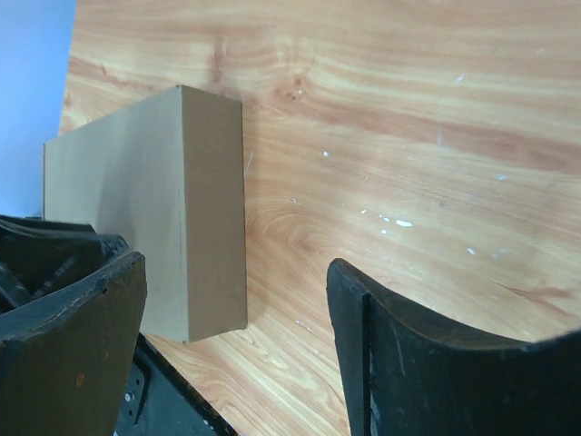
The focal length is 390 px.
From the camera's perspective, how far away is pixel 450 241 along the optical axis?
0.22 m

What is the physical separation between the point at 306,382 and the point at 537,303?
153mm

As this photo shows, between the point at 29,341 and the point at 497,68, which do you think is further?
the point at 497,68

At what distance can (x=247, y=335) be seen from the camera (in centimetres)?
31.0

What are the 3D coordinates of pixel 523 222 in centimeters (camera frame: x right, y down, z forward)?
(11.2, 0.2, 20.0)

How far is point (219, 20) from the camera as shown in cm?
32.8

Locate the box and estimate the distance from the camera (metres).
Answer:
[152, 209], 0.287 metres

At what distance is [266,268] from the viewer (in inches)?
11.75

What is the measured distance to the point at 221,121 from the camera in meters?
0.29

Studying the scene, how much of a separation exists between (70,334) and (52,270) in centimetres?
19.4

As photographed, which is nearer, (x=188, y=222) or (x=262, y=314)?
(x=188, y=222)

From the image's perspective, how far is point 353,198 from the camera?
9.99 inches

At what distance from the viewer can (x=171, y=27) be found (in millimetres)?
370

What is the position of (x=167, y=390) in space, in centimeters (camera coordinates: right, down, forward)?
(-12.2, 17.1, 37.5)

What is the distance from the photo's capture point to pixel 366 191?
0.25 metres

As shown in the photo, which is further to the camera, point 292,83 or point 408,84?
point 292,83

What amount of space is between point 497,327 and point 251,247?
0.560 ft

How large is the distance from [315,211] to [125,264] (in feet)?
0.54
